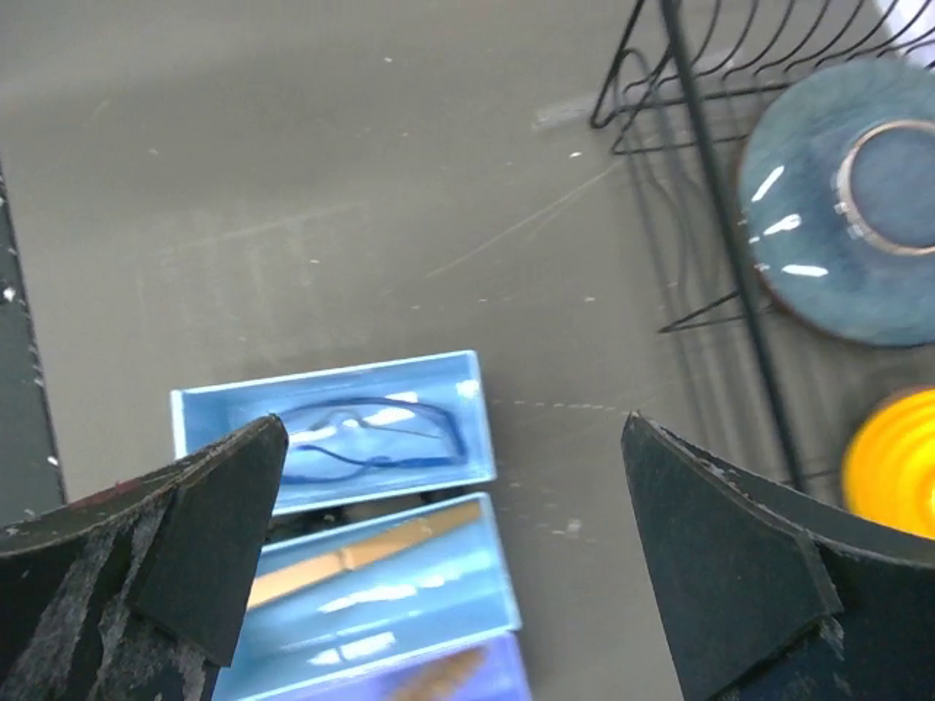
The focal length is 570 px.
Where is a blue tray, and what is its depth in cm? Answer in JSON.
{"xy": [440, 595], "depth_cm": 36.7}
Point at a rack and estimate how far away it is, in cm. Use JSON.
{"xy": [735, 336], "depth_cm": 41.7}
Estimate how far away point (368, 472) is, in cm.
37.3
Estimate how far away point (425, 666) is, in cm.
33.4
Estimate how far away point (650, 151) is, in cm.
43.7
